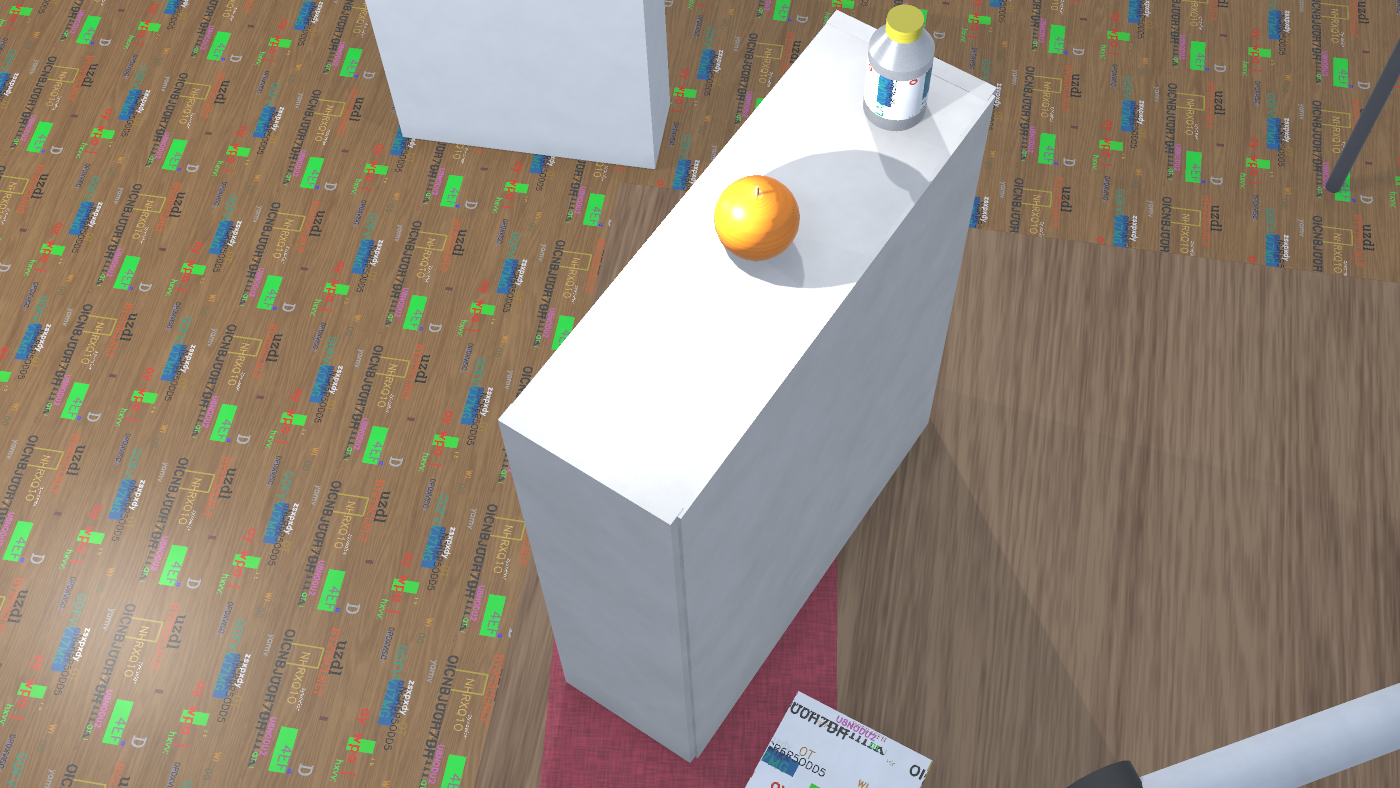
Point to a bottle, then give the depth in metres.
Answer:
(898, 70), 1.377 metres

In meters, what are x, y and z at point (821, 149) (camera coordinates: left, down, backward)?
(-0.103, -0.208, -1.436)

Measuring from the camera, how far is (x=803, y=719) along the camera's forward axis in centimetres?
178.0

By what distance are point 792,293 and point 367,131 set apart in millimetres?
2015

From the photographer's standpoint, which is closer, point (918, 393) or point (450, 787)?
point (918, 393)

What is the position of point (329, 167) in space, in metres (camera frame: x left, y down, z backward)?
(0.695, -0.425, -3.166)

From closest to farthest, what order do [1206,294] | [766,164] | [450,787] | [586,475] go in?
1. [586,475]
2. [766,164]
3. [1206,294]
4. [450,787]

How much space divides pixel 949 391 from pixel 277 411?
4.497 ft

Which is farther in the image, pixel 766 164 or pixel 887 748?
pixel 887 748

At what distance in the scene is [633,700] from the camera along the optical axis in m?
1.72

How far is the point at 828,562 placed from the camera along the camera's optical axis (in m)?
1.87

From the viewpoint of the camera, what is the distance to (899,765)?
1.75 meters

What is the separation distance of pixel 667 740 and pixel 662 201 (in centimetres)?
71.4

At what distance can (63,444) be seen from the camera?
9.471 feet

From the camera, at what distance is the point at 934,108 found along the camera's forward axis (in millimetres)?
1455

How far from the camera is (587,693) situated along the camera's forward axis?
1.81 m

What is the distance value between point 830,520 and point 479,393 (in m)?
1.27

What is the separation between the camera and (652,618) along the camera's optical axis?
1.47 metres
